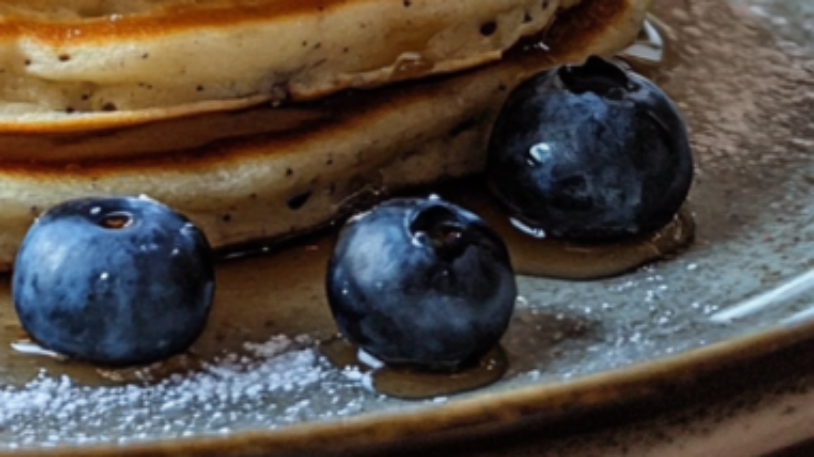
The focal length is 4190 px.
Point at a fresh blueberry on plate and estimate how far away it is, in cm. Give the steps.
Location: (590, 154)
Opposite edges: (488, 139), (693, 169)
Size in pixels = √((693 - 488)² + (169 - 139)²) = 207 px
Physical size ≈ 1.7 cm
Distance from the camera = focal length × physical size / size in pixels = 4190 × 1.7 / 207 = 34.4 cm
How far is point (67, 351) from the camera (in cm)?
33.4
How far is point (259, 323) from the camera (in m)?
0.34
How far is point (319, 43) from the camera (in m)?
0.35
